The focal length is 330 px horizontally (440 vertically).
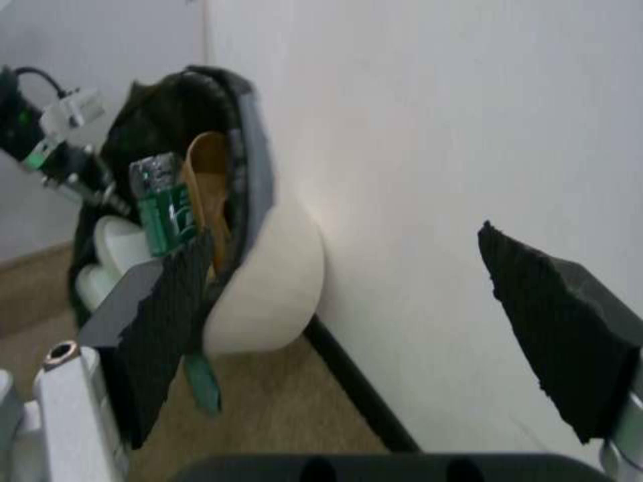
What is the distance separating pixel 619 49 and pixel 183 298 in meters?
0.354

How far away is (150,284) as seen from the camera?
0.304 ft

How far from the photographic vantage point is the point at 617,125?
27.8 centimetres

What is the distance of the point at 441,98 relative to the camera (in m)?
0.394

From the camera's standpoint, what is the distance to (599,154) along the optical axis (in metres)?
0.292

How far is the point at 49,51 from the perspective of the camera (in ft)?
1.833

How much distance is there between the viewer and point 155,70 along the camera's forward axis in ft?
2.237

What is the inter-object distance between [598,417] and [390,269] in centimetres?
45.6

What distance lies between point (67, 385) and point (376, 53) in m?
0.460

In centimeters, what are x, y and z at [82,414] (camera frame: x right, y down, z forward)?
(-4.8, 2.6, 6.5)

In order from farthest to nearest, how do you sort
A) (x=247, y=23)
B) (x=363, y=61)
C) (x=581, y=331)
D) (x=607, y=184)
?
(x=247, y=23), (x=363, y=61), (x=607, y=184), (x=581, y=331)

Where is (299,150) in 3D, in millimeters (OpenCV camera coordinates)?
(-45, -137, 650)

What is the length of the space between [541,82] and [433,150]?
0.130 metres

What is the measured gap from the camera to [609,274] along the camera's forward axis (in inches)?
12.05

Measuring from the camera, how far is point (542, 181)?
1.086 ft

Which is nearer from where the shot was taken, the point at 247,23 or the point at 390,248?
the point at 390,248

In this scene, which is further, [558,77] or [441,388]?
[441,388]

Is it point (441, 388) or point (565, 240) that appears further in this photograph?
point (441, 388)

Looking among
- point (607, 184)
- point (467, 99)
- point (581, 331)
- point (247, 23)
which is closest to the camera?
point (581, 331)

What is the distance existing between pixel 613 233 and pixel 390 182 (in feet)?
0.849

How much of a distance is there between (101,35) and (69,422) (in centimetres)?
71.2

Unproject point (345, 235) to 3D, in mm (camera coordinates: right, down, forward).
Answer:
(44, -8, 601)

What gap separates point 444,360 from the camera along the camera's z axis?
19.13 inches
